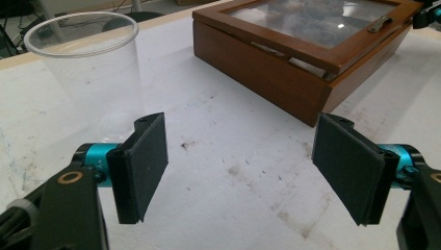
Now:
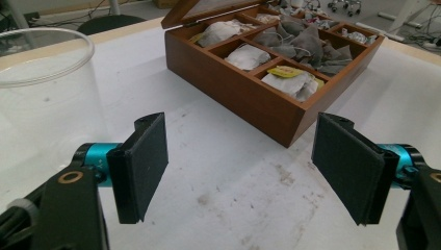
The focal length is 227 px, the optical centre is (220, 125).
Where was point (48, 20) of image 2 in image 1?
[75, 20]
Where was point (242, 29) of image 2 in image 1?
[267, 15]
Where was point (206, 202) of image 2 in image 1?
[236, 173]
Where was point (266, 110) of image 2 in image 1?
[293, 90]
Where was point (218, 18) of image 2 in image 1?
[245, 6]
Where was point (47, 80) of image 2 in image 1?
[103, 53]
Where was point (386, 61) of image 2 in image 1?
[416, 47]
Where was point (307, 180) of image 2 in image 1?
hidden
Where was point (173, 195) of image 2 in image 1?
[205, 166]
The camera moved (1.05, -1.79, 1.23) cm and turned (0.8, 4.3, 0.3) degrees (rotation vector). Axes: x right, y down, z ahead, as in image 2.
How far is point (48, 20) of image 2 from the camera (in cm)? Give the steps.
Match in image 1: (75, 20)
Lens distortion: small
Without the rotation = (75, 20) rotated by (-0.8, -4.3, -0.3) degrees = (50, 19)
Parallax in x = 50 - 48 = 2 px, too small to triangulate
Depth ≈ 188.4 cm
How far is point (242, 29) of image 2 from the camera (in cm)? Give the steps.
Match in image 1: (267, 15)
Lens distortion: small
Without the rotation = (267, 15) rotated by (-0.8, -4.3, -0.3) degrees = (249, 20)
Parallax in y = 20 - 29 = -9 px, too small to triangulate
Depth ≈ 31.1 cm
